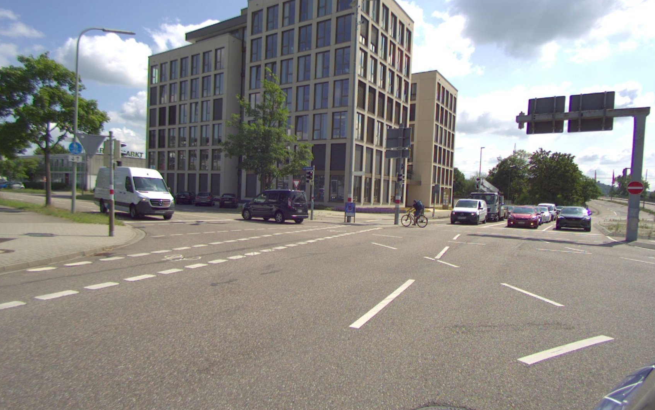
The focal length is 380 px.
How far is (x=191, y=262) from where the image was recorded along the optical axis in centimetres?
800

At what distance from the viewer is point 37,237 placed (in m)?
10.3

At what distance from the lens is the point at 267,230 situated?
1579 centimetres

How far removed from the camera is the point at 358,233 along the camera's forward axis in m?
15.9

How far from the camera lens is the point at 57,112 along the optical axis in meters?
18.6

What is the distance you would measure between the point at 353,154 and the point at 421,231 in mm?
25861

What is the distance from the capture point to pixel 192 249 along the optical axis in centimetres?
992

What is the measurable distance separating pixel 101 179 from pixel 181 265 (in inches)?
686

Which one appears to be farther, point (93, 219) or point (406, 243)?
point (93, 219)

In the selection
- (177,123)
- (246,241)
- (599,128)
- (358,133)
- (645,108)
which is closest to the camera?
(246,241)

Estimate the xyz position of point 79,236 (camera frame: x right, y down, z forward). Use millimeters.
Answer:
(-7487, 927, 11230)

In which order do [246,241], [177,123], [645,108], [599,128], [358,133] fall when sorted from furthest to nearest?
[177,123] → [358,133] → [599,128] → [645,108] → [246,241]

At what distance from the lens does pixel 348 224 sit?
2173cm

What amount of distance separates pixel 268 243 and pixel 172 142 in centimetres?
5551

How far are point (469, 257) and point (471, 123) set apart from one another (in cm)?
6946

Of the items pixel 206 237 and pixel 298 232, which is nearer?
pixel 206 237

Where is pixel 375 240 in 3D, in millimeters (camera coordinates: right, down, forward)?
(1652, 1197, 13475)

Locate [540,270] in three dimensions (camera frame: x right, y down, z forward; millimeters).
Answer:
(4675, 1388, 8724)

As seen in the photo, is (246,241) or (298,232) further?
(298,232)

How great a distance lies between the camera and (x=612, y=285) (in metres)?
7.38

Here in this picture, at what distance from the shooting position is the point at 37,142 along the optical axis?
1996 cm

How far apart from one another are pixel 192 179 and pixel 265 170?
29.7 meters

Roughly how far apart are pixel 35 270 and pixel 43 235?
17.3ft
